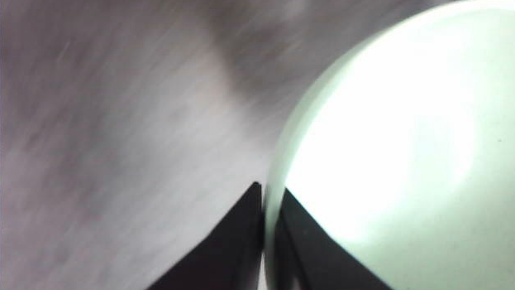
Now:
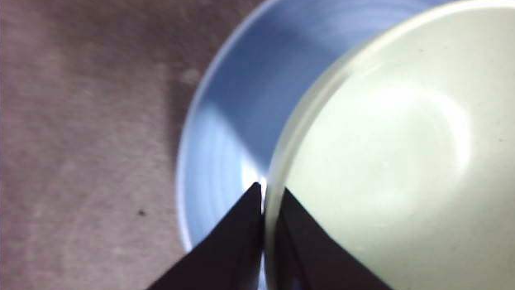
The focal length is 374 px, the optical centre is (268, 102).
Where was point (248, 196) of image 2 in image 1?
on the gripper
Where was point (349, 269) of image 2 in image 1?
on the gripper
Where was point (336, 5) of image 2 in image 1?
out of view
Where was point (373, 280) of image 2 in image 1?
on the gripper
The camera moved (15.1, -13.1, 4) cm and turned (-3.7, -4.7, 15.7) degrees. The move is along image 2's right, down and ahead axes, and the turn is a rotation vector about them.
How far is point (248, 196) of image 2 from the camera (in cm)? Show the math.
Match in image 1: it moves with the camera, so can't triangulate
Depth by eye ≈ 10.9 cm
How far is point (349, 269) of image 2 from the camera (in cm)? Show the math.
Match in image 1: it moves with the camera, so can't triangulate
Depth by eye ≈ 7.4 cm
